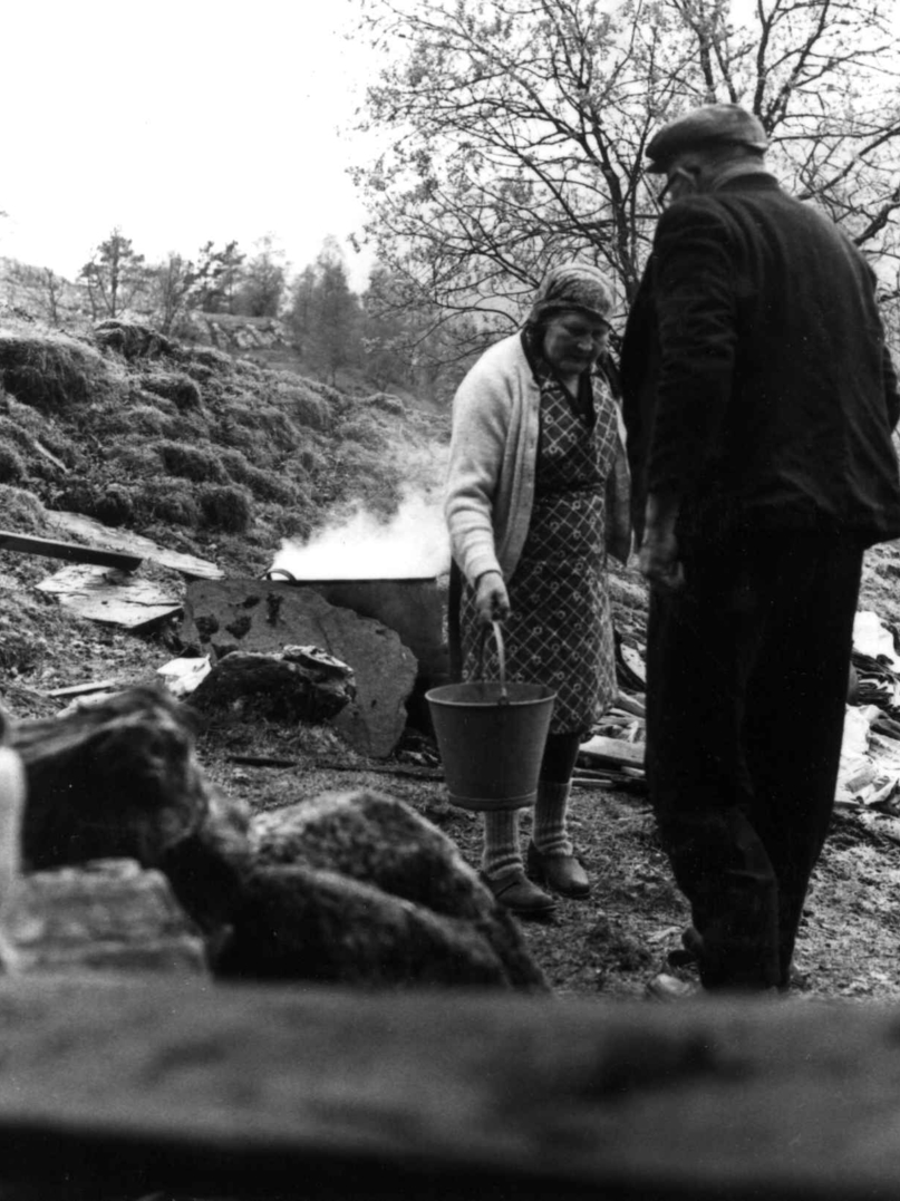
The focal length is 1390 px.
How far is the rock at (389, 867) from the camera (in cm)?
179.9
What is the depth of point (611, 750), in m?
6.438
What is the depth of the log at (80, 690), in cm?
657.0
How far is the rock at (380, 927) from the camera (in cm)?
159.3
